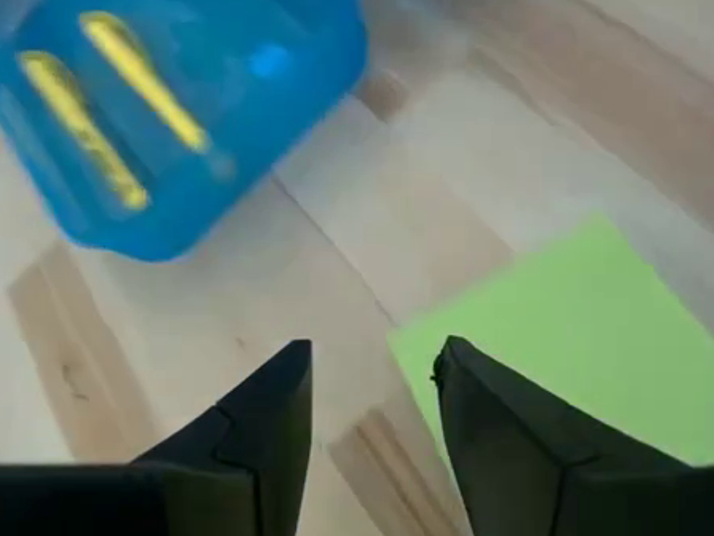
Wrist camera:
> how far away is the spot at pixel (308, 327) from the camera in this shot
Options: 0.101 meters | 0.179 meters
0.179 meters
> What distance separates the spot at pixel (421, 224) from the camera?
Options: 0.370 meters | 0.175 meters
0.175 meters
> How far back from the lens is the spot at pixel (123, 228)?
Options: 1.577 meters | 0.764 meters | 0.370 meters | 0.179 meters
0.179 meters
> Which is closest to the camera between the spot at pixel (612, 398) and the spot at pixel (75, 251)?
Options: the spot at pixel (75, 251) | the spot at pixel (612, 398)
the spot at pixel (612, 398)
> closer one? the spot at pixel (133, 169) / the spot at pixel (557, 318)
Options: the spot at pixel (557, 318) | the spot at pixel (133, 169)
the spot at pixel (557, 318)
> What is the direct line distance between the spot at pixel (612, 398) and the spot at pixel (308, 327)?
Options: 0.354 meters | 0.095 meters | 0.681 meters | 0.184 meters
0.095 meters
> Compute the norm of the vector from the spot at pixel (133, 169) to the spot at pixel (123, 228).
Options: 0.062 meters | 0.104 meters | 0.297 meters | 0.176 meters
0.062 meters
